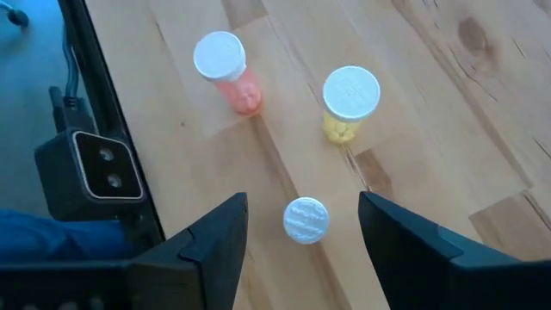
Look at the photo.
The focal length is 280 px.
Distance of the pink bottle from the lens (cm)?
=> 14 cm
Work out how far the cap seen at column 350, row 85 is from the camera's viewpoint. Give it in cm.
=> 13 cm
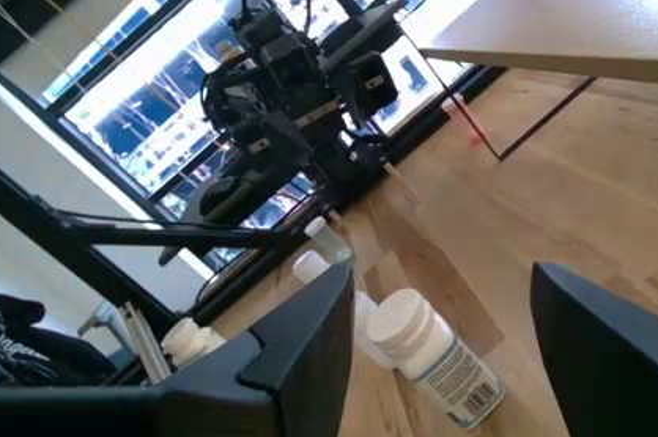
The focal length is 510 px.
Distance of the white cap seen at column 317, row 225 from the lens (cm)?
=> 59 cm
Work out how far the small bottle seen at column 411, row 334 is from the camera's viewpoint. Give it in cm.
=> 28 cm
